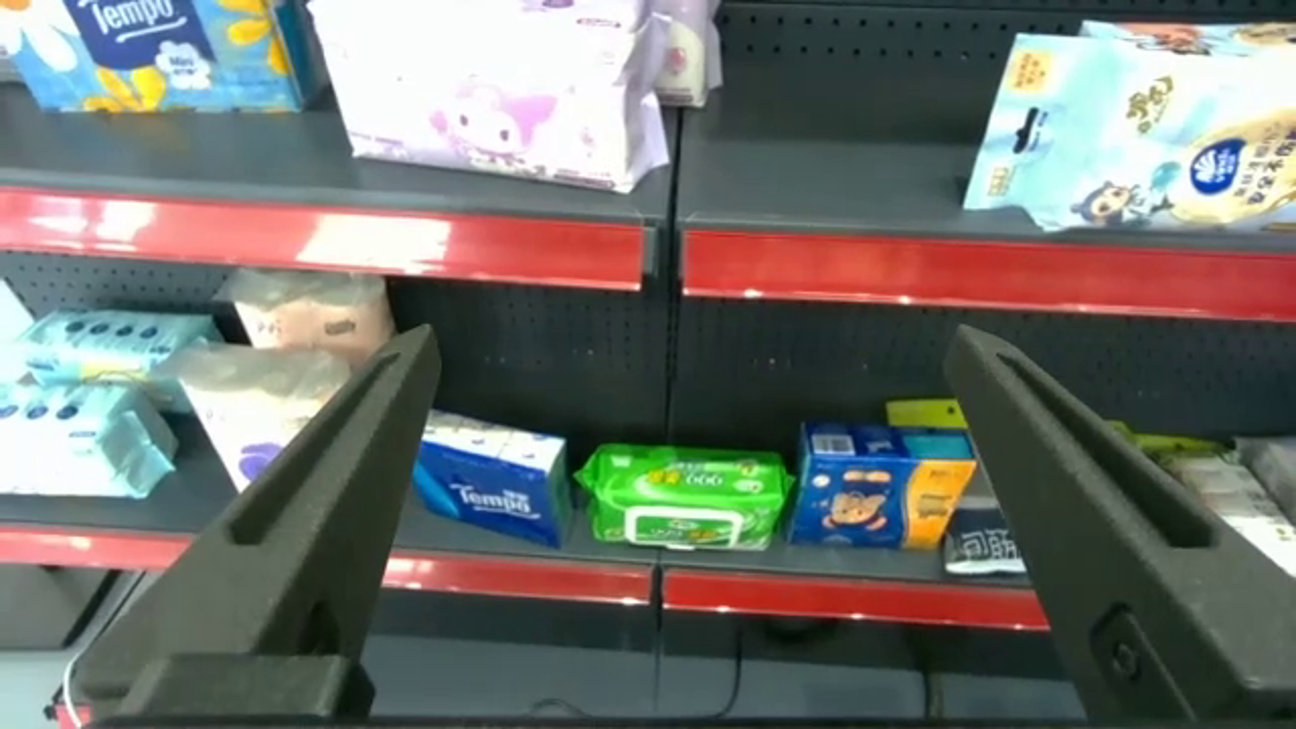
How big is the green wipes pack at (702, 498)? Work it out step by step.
Real size: about 18.0 cm
Edges: (591, 491), (783, 504)
Size in pixels = sqrt((783 - 591)^2 + (504 - 491)^2) = 192 px
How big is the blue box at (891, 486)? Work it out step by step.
Real size: about 15.4 cm
Edges: (801, 481), (962, 491)
Size in pixels = sqrt((962 - 801)^2 + (491 - 481)^2) = 161 px
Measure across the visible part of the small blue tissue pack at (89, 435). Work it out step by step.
Real size: about 11.2 cm
Edges: (89, 385), (89, 495)
Size in pixels = 495 - 385 = 110 px
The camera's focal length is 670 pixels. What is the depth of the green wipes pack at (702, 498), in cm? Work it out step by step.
Depth = focal length * real size / size in pixels = 670 * 18.0 / 192 = 62.8 cm
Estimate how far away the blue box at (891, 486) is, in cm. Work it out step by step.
Depth = focal length * real size / size in pixels = 670 * 15.4 / 161 = 64.1 cm
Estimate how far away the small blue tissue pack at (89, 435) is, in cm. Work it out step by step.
Depth = focal length * real size / size in pixels = 670 * 11.2 / 110 = 68.2 cm
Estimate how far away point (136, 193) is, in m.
0.41
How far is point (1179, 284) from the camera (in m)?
0.40
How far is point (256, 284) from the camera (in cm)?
65.4
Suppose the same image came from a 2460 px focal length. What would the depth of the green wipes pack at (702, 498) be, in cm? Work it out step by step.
Depth = focal length * real size / size in pixels = 2460 * 18.0 / 192 = 230.6 cm
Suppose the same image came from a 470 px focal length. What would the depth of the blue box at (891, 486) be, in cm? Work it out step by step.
Depth = focal length * real size / size in pixels = 470 * 15.4 / 161 = 45.0 cm
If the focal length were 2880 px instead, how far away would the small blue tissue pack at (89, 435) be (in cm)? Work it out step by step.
Depth = focal length * real size / size in pixels = 2880 * 11.2 / 110 = 293.2 cm
